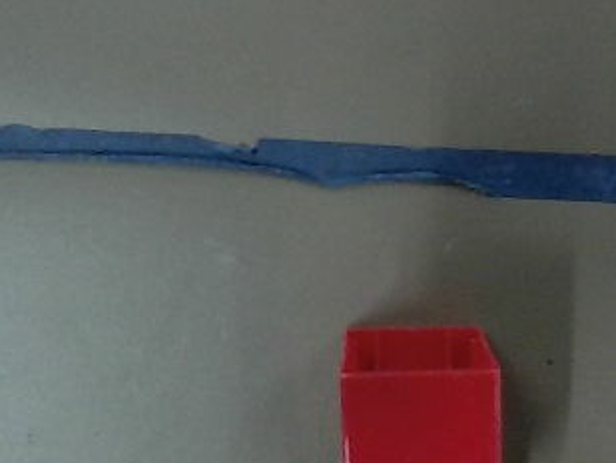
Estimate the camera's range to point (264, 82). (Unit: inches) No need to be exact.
It's 8 in away.
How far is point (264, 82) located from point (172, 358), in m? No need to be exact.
0.06 m or so.
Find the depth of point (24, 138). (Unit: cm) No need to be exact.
About 20 cm.
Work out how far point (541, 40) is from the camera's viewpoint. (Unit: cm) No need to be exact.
It's about 19 cm away.
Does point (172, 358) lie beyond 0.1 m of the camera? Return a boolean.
true
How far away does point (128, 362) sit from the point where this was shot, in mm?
About 210 mm from the camera.
